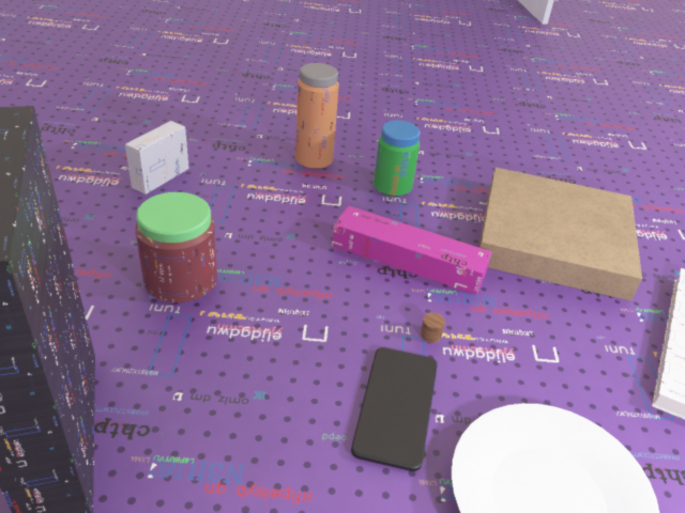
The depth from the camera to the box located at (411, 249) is 83.0 cm.
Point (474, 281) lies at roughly 81.7 cm from the camera.
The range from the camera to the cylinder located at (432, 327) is 74.4 cm.
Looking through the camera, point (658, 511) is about 58.7 cm away.
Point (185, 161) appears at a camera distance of 98.7 cm.
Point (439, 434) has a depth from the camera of 66.2 cm.
